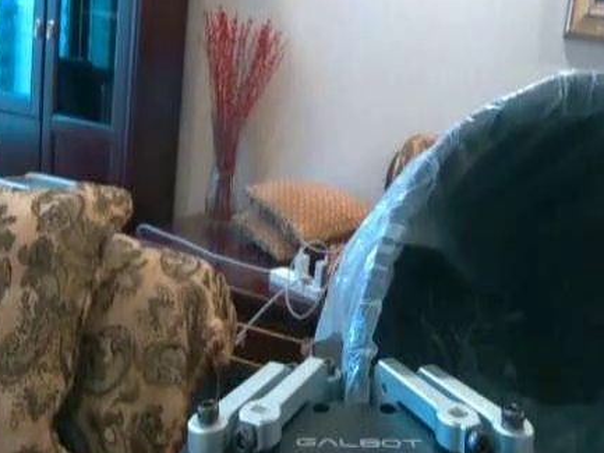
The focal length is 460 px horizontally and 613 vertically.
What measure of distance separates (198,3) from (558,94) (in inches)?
92.61

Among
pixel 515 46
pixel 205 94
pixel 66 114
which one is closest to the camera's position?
pixel 515 46

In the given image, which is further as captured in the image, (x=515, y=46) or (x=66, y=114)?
(x=66, y=114)

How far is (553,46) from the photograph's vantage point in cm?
189.3

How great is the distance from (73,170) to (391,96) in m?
1.484

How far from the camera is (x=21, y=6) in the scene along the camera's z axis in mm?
2143

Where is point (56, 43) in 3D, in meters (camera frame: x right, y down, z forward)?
(-1.122, -0.628, 2.078)

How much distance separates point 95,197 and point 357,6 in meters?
1.560

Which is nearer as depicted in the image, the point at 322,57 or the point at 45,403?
the point at 45,403

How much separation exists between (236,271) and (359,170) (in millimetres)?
826

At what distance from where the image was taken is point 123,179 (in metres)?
2.015

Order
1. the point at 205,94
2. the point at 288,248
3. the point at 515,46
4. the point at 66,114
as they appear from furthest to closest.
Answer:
1. the point at 205,94
2. the point at 66,114
3. the point at 515,46
4. the point at 288,248

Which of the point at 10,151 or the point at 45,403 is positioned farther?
the point at 10,151

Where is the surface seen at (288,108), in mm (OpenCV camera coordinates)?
(-70, -441, 2224)

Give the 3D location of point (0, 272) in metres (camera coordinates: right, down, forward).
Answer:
(-0.521, 0.059, 0.802)

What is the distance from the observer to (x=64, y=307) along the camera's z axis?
2.660 ft

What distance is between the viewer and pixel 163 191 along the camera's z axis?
2330 millimetres

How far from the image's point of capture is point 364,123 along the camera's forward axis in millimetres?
2131

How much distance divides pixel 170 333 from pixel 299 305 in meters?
0.609

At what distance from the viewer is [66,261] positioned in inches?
32.58

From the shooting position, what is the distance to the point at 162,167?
228.9 cm

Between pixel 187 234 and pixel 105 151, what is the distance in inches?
21.61

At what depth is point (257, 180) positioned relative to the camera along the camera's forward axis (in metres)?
2.281
